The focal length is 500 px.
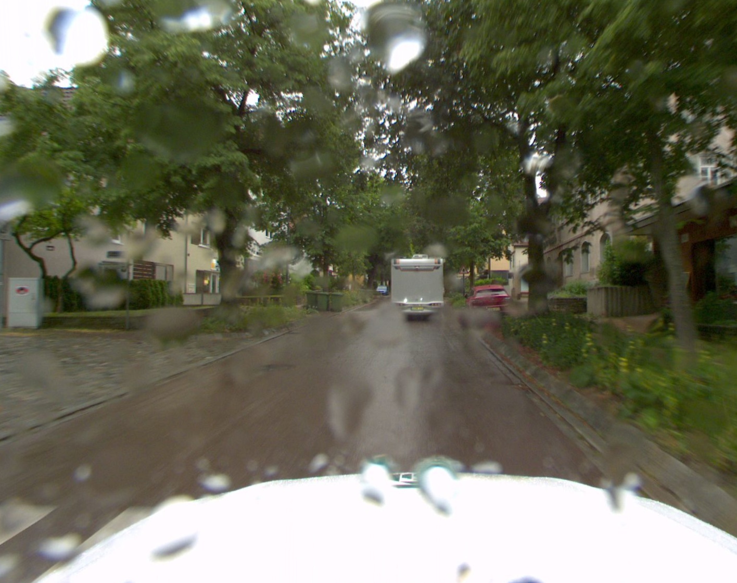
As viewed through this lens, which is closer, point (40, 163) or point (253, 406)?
point (253, 406)

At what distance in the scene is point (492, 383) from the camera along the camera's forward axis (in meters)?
7.95

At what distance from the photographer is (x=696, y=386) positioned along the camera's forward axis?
4304 mm

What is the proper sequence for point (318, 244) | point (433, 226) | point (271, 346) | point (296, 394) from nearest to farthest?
point (296, 394)
point (271, 346)
point (318, 244)
point (433, 226)

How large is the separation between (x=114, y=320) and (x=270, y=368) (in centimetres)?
892

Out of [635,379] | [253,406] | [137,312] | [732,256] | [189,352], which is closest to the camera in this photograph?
[635,379]

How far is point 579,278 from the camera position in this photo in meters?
28.1

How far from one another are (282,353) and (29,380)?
4.73m

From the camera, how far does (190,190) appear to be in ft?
52.9

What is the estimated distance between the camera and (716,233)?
13.7m

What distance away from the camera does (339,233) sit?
32075 millimetres

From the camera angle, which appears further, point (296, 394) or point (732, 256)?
point (732, 256)

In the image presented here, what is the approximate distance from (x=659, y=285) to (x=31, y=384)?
18.8m

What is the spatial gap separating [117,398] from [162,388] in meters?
0.70

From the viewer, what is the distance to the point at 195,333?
14387mm

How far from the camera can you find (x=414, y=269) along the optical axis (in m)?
21.0

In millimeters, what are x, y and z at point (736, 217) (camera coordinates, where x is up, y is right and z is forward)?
(1948, 9897, 12746)

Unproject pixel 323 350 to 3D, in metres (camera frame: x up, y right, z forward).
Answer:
(-1.37, -1.01, 12.10)

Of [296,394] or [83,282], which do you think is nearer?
[296,394]

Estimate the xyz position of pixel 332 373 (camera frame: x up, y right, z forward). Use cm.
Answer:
(-141, -58, 893)

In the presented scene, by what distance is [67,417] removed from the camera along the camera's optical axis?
21.5 ft

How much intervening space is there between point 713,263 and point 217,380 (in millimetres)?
15172

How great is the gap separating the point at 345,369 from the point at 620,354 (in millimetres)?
4832
